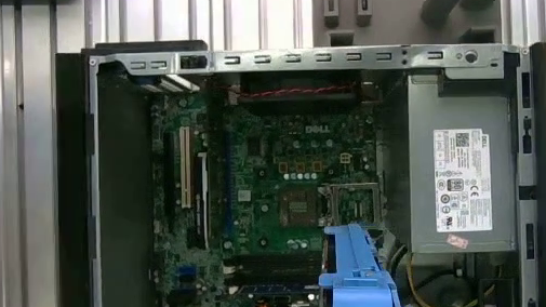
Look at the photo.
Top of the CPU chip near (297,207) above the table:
0.8 inches
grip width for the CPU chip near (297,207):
1.6 inches
